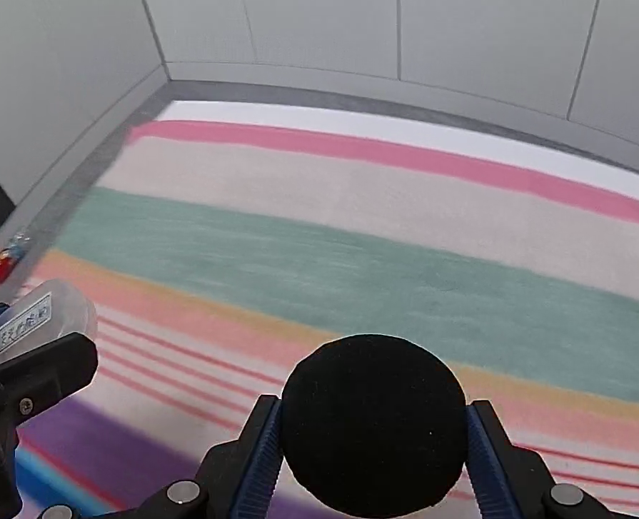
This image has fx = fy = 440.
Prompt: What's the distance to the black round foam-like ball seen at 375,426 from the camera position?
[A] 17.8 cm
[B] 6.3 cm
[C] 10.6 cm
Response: [C] 10.6 cm

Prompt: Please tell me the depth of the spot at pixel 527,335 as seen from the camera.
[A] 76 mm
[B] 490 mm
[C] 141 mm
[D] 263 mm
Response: [D] 263 mm

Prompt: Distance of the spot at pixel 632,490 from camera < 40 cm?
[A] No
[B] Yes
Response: [B] Yes

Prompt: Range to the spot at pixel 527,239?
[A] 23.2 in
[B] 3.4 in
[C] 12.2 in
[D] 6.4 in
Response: [C] 12.2 in

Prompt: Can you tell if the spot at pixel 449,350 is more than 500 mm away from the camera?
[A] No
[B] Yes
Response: [A] No

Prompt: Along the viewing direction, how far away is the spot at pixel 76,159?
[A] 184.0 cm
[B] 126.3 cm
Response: [B] 126.3 cm

